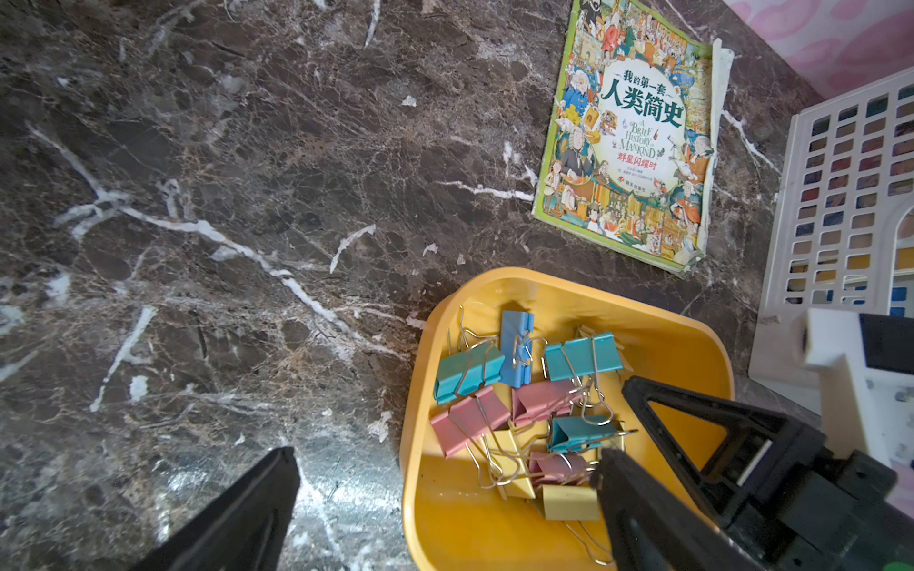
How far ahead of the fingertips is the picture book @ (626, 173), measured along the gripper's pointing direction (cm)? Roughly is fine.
24 cm
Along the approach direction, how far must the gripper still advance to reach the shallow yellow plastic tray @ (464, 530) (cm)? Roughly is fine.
5 cm
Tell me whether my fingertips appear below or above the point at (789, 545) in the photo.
above
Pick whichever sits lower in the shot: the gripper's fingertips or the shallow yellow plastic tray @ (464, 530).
the shallow yellow plastic tray @ (464, 530)
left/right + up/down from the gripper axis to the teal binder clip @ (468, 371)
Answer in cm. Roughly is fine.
1 cm right and 6 cm down
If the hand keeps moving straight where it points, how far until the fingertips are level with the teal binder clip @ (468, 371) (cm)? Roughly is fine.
10 cm
